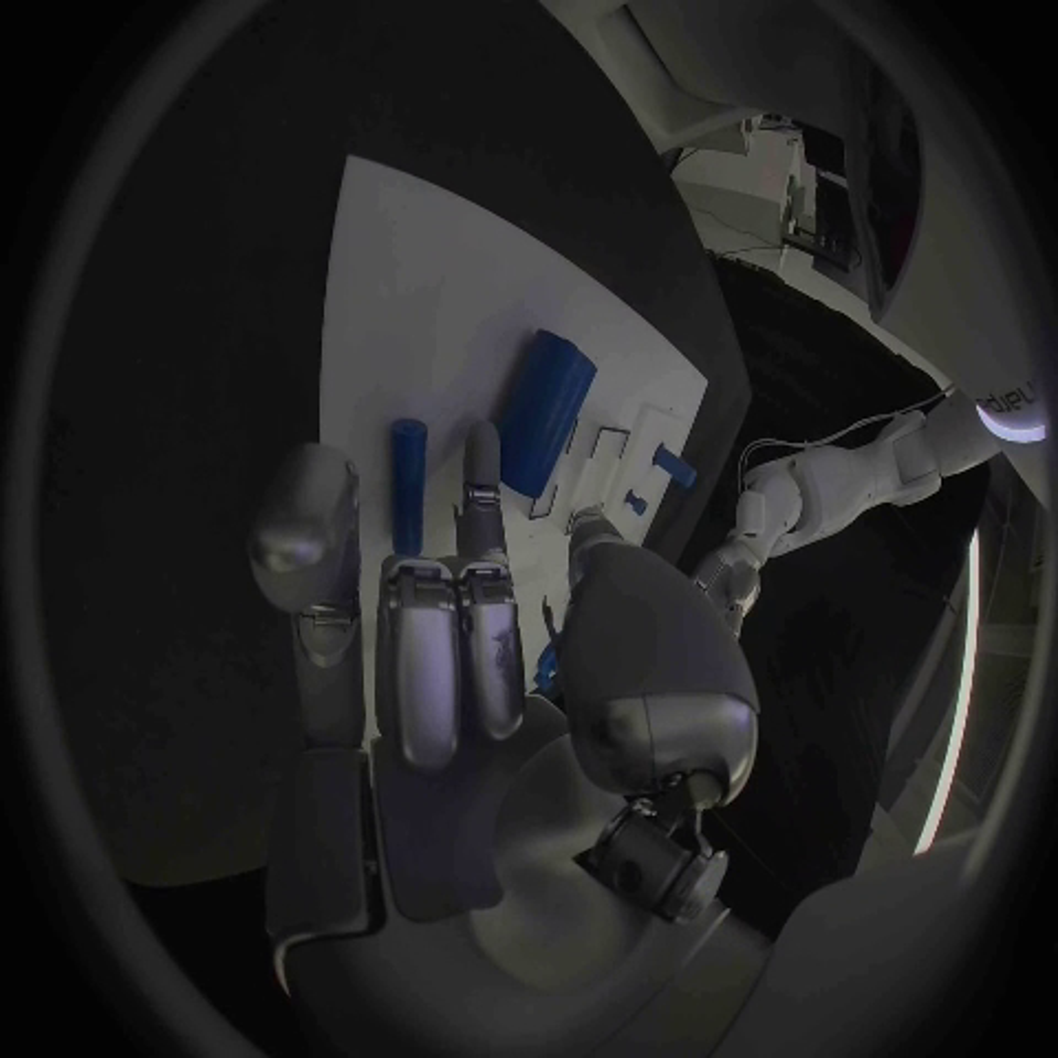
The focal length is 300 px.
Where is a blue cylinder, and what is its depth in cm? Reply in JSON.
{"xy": [545, 402], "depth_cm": 12.9}
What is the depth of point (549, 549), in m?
0.240
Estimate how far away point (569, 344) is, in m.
0.123
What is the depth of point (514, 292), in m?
0.120
